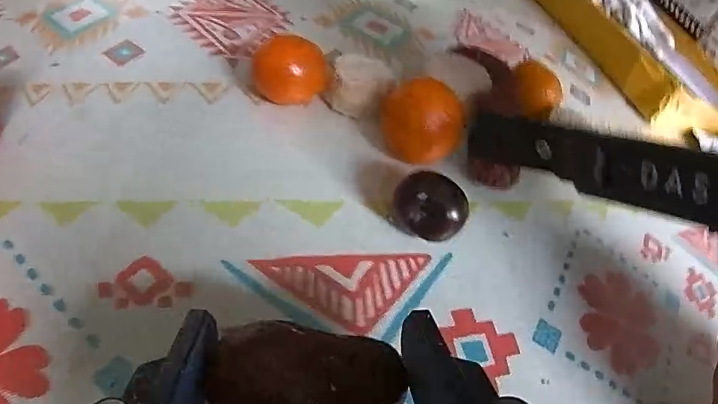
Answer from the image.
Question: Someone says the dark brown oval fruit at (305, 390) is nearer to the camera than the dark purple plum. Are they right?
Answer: Yes

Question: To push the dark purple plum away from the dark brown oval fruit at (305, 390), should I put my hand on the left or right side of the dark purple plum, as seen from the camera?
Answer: Left

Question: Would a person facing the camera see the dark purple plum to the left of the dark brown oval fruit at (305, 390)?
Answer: Yes

